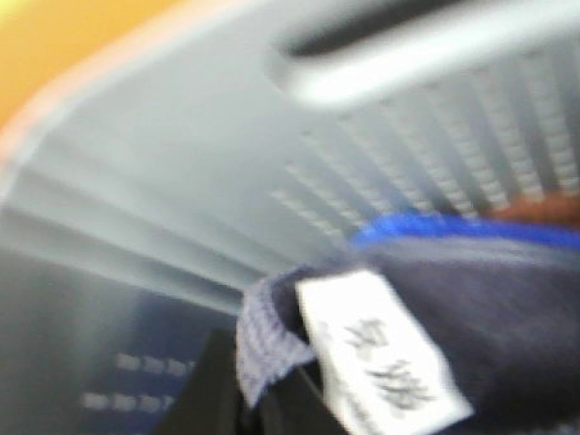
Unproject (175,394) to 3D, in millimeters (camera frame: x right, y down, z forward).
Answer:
(-34, 52, 185)

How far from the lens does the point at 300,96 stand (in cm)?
14.2

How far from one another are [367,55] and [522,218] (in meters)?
0.089

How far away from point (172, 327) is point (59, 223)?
56 mm

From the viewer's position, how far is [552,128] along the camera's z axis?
0.165 m

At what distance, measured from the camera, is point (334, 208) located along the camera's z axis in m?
0.196

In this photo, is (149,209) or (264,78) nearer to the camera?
(264,78)

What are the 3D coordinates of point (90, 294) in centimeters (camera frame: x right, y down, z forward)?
(-5.0, 1.9, 15.7)

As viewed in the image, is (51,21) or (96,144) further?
(96,144)

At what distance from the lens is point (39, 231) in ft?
0.459

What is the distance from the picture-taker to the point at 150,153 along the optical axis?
0.147 metres

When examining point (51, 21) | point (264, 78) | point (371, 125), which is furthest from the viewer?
point (371, 125)

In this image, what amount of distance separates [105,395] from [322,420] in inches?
3.64

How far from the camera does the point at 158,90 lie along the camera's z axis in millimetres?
130

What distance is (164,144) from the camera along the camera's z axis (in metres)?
0.146

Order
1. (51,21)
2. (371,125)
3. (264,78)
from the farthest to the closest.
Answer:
(371,125) > (264,78) > (51,21)

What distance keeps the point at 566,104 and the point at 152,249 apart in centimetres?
11.0

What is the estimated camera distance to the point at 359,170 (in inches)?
6.97

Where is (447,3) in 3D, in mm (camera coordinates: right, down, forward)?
(30, -42, 126)

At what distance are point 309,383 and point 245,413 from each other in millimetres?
11

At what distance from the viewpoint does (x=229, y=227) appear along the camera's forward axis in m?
0.189

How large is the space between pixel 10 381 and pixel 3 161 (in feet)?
0.157

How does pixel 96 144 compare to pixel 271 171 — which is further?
pixel 271 171
